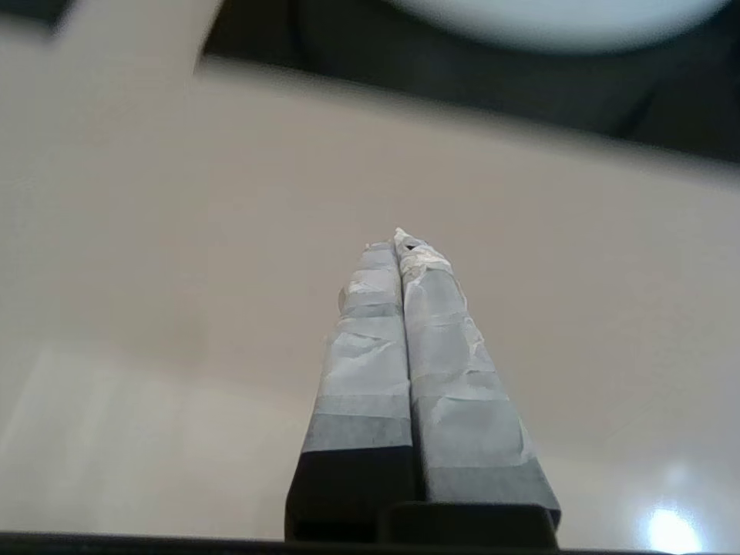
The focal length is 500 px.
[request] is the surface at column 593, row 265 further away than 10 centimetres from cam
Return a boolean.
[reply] True
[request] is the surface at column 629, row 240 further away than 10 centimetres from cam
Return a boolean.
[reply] True
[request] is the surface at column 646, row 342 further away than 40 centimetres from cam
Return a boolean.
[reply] False
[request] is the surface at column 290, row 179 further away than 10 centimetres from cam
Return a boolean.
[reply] True
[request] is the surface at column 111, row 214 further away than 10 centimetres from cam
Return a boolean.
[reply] True
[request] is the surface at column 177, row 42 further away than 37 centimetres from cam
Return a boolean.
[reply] False
